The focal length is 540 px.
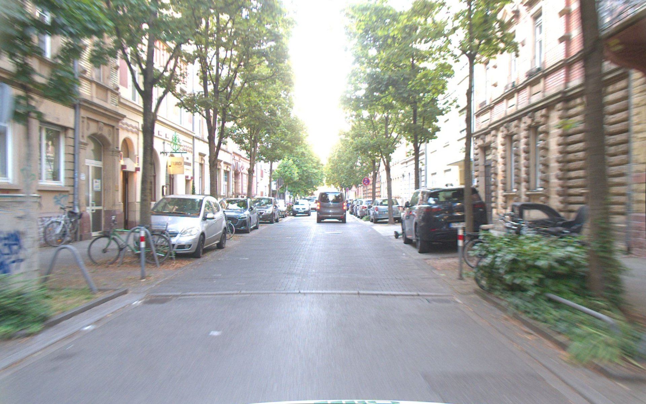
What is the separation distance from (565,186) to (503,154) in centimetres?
536

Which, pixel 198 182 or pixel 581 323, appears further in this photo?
pixel 198 182

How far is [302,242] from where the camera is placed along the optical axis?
19.2 meters

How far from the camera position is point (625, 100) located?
41.9ft

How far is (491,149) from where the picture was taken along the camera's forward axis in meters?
24.8

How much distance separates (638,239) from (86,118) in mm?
16051

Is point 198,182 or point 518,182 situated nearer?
point 518,182

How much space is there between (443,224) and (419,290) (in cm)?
524

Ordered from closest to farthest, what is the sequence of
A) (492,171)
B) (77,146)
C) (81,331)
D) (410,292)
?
(81,331), (410,292), (77,146), (492,171)

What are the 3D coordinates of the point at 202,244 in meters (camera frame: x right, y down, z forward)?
(-3.35, 1.15, 14.48)

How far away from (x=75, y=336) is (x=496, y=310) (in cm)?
564

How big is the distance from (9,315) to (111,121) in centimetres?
1447

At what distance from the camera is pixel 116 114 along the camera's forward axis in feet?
64.2

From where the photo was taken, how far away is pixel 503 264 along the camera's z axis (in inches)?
319

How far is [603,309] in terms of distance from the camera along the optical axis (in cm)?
652

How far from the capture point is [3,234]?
8.18m

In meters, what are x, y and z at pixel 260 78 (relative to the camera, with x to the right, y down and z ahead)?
(-2.84, -4.81, 22.83)

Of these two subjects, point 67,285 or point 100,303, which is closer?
point 100,303

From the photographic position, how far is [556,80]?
16.3 m

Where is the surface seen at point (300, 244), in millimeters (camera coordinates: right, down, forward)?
(-944, 1467, 18307)

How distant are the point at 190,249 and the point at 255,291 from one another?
520cm

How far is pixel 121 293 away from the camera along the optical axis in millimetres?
9278

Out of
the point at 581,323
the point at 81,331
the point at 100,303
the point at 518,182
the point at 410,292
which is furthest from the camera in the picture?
the point at 518,182
